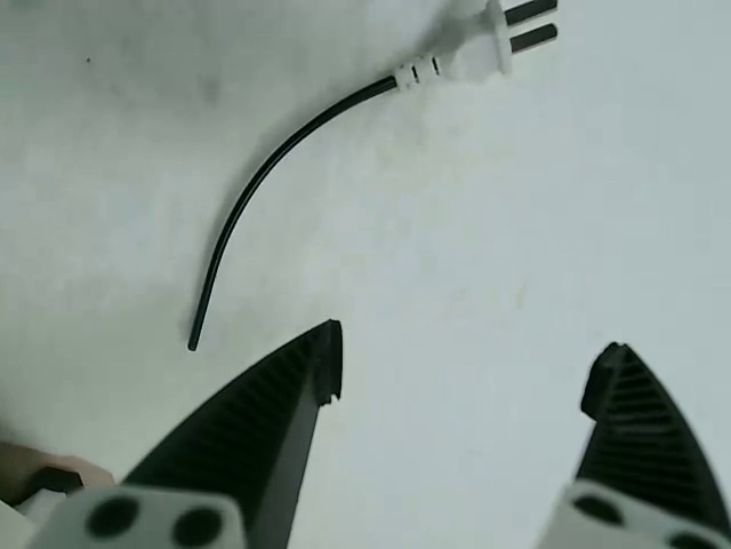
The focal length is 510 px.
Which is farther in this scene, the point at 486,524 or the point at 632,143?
the point at 486,524

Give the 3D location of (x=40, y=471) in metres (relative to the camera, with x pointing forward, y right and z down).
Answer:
(0.213, -0.139, 0.081)

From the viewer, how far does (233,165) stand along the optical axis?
0.18 m

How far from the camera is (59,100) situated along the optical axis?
0.17m

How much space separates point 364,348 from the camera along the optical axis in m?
0.21

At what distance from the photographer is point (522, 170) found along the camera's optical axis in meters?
0.19

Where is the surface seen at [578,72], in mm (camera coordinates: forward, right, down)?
(184, 72, -72)

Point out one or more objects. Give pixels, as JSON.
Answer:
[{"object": "short plug cord", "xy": [303, 132]}]

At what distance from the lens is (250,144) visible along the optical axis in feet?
0.59

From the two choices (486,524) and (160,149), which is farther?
(486,524)

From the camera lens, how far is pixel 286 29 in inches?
6.61

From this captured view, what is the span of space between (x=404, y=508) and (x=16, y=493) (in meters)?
0.17

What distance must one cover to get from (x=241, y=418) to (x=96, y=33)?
13.6cm

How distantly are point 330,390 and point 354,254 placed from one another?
7.8cm

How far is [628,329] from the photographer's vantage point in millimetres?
223

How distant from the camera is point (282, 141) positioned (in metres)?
0.18

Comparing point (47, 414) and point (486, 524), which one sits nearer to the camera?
point (47, 414)
